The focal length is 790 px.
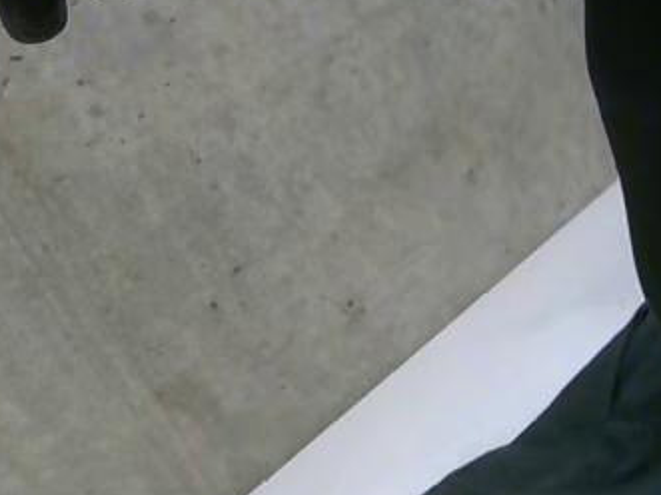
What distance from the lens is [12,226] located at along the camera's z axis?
63.0 cm

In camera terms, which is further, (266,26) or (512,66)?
(512,66)

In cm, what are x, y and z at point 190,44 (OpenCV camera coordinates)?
(-13.0, -18.8, 72.4)

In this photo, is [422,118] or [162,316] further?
[422,118]

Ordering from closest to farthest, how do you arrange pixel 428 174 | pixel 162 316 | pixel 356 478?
pixel 356 478, pixel 162 316, pixel 428 174

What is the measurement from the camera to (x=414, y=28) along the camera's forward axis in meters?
0.837

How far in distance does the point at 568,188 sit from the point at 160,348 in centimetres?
49.1

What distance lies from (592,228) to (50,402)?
0.538m

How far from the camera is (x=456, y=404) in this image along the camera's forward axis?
0.582 m

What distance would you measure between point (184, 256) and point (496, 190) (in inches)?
13.80

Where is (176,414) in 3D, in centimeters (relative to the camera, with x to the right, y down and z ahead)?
(-13.3, 14.4, 66.4)

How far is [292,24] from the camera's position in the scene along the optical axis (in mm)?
774

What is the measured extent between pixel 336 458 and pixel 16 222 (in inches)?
12.83

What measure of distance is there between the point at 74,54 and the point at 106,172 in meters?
0.108

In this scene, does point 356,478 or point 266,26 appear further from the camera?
point 266,26

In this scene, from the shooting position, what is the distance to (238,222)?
71.7cm

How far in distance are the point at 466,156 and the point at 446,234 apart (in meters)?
0.090

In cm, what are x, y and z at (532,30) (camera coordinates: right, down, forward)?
(22.5, -24.4, 90.8)

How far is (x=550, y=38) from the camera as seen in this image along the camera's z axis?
916 millimetres

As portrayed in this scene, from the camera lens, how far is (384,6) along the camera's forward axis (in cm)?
82.5

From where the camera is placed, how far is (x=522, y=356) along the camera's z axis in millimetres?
593

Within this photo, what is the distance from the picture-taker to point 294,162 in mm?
751

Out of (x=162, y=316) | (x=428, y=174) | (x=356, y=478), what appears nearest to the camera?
(x=356, y=478)
